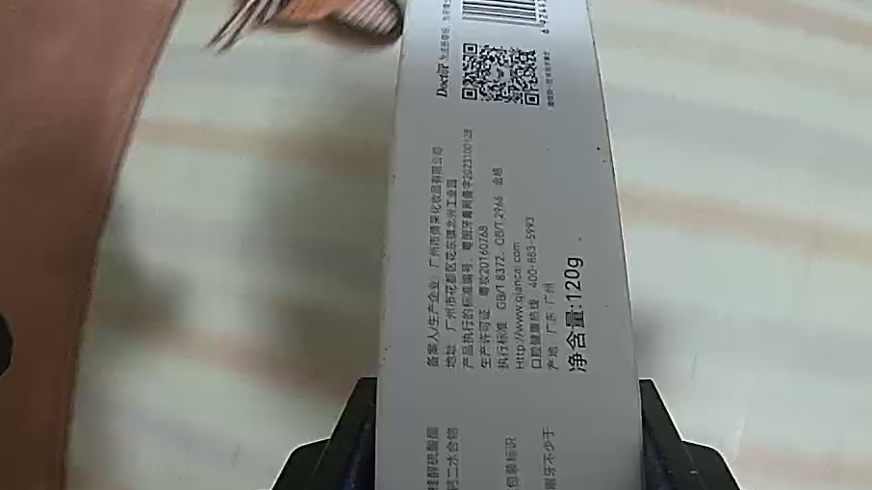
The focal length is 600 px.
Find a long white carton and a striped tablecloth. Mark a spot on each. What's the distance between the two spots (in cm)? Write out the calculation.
Long white carton: pixel (508, 358), depth ≈ 10.0 cm
Striped tablecloth: pixel (750, 68), depth ≈ 22.4 cm
Offset across the image ≈ 13.6 cm
Depth offset = 22.4 - 10.0 = 12.4 cm
Total distance = √(offset across the image² + depth offset²) = √(13.6² + 12.4²) = 18.4 cm
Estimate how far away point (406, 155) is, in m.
0.113
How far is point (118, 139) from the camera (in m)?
0.247
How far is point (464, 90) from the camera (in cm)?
12.2
